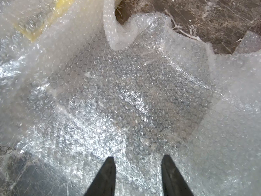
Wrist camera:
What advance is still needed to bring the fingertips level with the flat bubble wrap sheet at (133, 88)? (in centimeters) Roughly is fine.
15 centimeters
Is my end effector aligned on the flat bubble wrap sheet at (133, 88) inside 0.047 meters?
Yep
